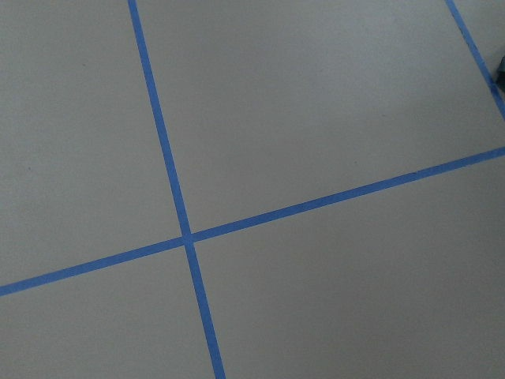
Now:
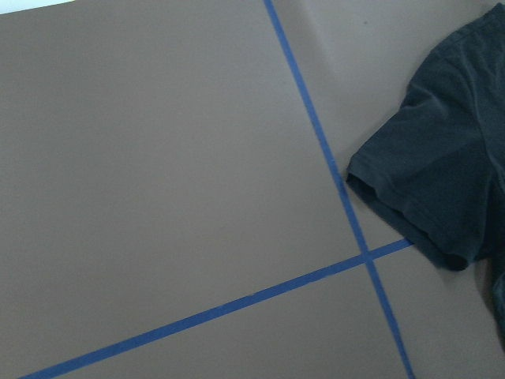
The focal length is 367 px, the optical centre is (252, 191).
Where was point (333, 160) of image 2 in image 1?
[483, 62]
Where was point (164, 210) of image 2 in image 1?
[331, 100]
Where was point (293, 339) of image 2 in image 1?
[452, 212]
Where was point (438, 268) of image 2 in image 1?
out of view
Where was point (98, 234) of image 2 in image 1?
[277, 117]
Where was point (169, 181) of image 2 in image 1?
[334, 76]
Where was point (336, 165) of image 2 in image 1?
[486, 66]
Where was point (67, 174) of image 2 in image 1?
[248, 69]
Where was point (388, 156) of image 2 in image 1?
out of view
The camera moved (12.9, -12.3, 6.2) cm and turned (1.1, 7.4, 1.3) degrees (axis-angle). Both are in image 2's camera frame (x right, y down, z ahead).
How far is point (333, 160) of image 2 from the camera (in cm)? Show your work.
In image 1: (483, 62)
Lens distortion: small
Corrected for the turn = (483, 62) rotated by (-1.1, -7.4, -1.3) degrees = (418, 74)
Shift in y = 74 - 160 = -86 px
Pixels from centre = 74 - 191 = -117 px
Depth = (focal length · move down - pixels from centre · move ahead) / shift = (367 · (-12.3) - (-117) · 6.2) / (-86) = (-4514.1 - (-725.4)) / (-86) = -3788.7 / (-86) = 44.1 cm
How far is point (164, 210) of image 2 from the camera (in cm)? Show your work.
In image 1: (331, 100)
Lens distortion: small
Corrected for the turn = (331, 100) rotated by (-1.1, -7.4, -1.3) degrees = (280, 108)
Shift in x = 280 - 164 = 116 px
Pixels from centre = 280 - 252 = 28 px
Depth = (focal length · move right - pixels from centre · move ahead) / shift = (367 · 12.9 - 28 · 6.2) / 116 = (4734.3 - 173.6) / 116 = 4560.7 / 116 = 39.3 cm
